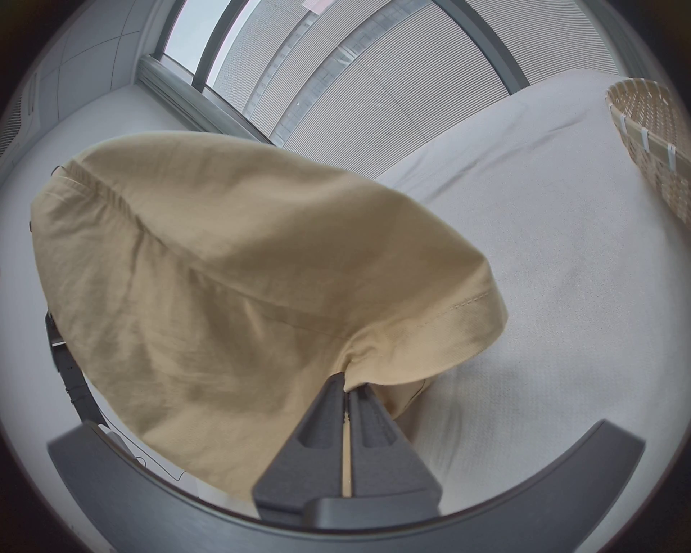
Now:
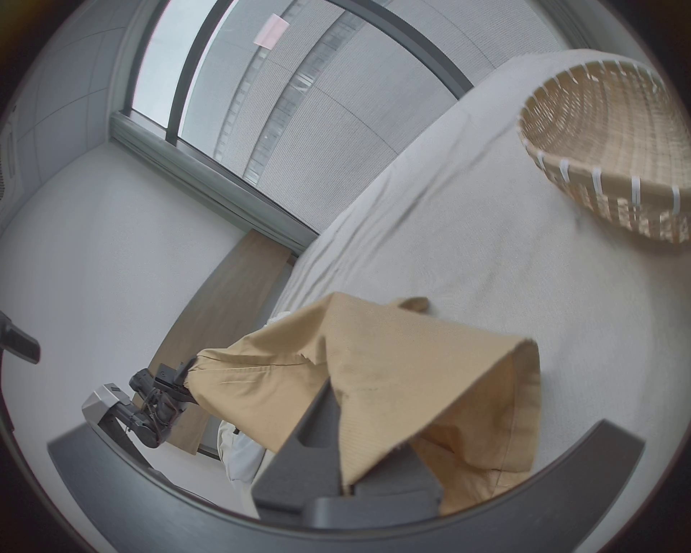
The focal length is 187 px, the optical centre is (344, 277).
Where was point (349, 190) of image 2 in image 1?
[377, 171]
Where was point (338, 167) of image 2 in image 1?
[369, 144]
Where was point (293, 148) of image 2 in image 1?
[325, 117]
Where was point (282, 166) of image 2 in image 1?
[310, 134]
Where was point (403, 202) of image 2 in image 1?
[443, 179]
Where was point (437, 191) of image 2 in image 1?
[489, 170]
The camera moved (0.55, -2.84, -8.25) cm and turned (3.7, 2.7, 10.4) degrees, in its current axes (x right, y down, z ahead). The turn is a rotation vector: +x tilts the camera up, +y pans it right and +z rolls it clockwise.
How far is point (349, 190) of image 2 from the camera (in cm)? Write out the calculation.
In image 1: (377, 171)
Lens distortion: too large to triangulate
Depth by eye ≈ 121.6 cm
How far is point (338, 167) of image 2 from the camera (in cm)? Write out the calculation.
In image 1: (369, 144)
Lens distortion: too large to triangulate
Depth by eye ≈ 114.9 cm
